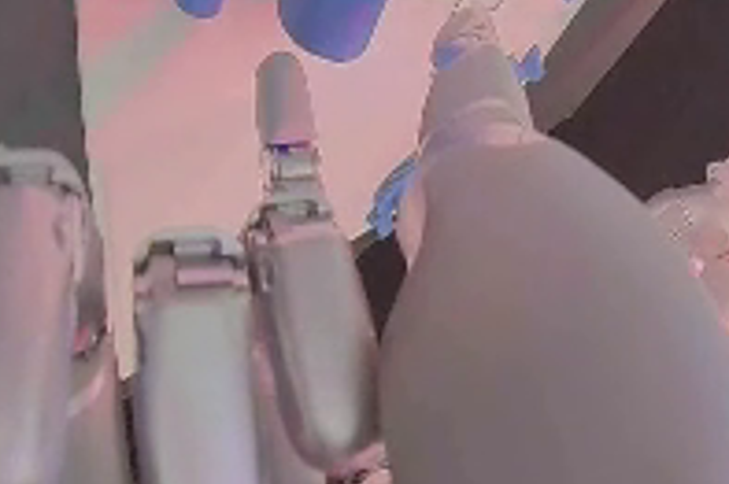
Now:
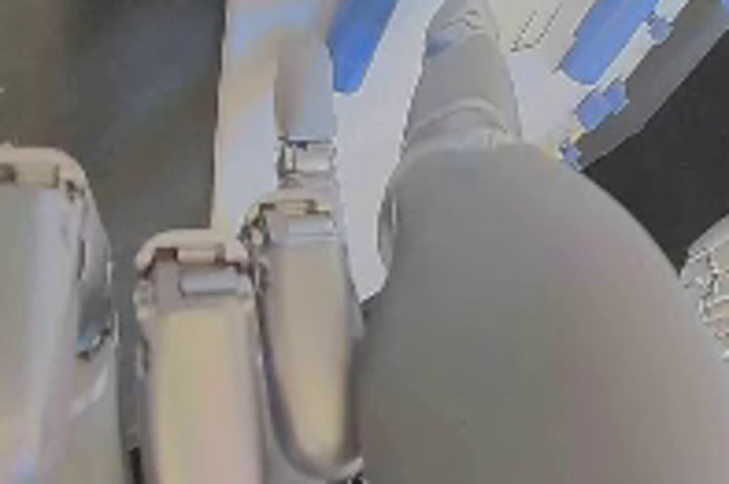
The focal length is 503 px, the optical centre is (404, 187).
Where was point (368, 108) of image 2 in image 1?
[245, 49]
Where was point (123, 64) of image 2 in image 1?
out of view
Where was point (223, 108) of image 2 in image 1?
[84, 40]
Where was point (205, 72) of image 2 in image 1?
[63, 0]
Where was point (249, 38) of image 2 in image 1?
out of view
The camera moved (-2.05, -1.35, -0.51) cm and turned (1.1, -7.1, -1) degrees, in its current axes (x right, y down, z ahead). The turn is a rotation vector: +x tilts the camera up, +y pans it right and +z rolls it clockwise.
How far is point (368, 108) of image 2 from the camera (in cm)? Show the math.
Match in image 1: (245, 49)
Lens distortion: too large to triangulate
Depth by eye ≈ 17.9 cm
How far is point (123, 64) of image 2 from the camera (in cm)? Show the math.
Match in image 1: out of view, so can't triangulate
Depth by eye ≈ 10.4 cm
